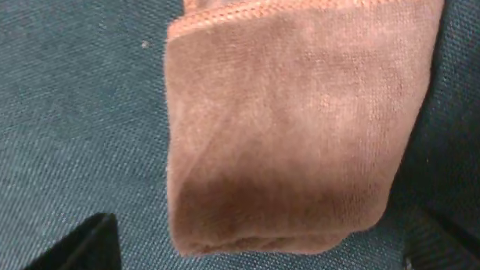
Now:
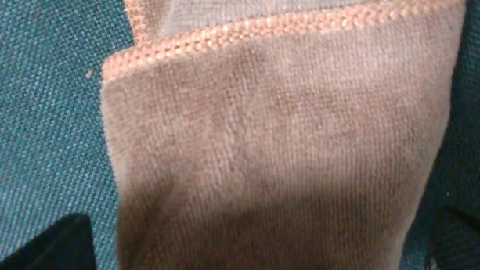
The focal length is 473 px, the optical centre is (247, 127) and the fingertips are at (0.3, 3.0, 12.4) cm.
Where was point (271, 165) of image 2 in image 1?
[293, 107]
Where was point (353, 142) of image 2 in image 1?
[356, 92]
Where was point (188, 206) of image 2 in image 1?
[230, 130]
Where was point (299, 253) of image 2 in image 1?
[309, 180]
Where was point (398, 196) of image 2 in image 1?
[387, 139]
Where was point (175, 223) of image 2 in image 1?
[219, 143]
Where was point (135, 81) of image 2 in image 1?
[195, 38]
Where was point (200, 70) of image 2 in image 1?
[245, 31]
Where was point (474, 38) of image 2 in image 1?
[451, 32]
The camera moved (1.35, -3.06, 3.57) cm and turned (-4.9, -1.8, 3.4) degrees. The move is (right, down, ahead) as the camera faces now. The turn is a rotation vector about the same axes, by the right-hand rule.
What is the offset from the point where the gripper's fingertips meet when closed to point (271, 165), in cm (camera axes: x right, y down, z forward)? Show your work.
Same point in image 1: (293, 107)
Lens distortion: small
With the camera's turn undone = (293, 107) rotated by (4.9, 1.8, -3.4) degrees = (306, 63)
Disparity in y = 63 - 165 = -102 px
Pixels from centre = 63 - 127 = -64 px
Depth = (focal length * move down - pixels from centre * move ahead) / disparity = (473 * (-3.06) - (-64) * 3.57) / (-102) = (-1447.38 - (-228.48)) / (-102) = -1218.9 / (-102) = 12.0 cm
Right of the camera = (x - centre x) * depth / focal length = (271 - 247) * 12.0 / 473 = 0.6 cm
Down from the camera = (y - centre y) * depth / focal length = (165 - 127) * 12.0 / 473 = 1.0 cm
From the fingertips = (right, down, depth) - fingertips = (0.6, 1.0, 12.0) - (0.3, 3.0, 12.4) = (0.3, -2.0, -0.4) cm
Between the fingers? no
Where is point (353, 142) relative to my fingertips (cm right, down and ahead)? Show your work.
Same point in image 1: (356, 92)
Lens distortion: small
With the camera's turn undone = (356, 92) rotated by (4.9, 1.8, -3.4) degrees = (369, 44)
Disparity in y = 44 - 142 = -98 px
Pixels from centre = 44 - 127 = -83 px
Depth = (focal length * move down - pixels from centre * move ahead) / disparity = (473 * (-3.06) - (-83) * 3.57) / (-98) = (-1447.38 - (-296.31)) / (-98) = -1151.07 / (-98) = 11.7 cm
Right of the camera = (x - centre x) * depth / focal length = (353 - 247) * 11.7 / 473 = 2.6 cm
Down from the camera = (y - centre y) * depth / focal length = (142 - 127) * 11.7 / 473 = 0.4 cm
From the fingertips = (right, down, depth) - fingertips = (2.6, 0.4, 11.7) - (0.3, 3.0, 12.4) = (2.3, -2.6, -0.7) cm
Between the fingers? no
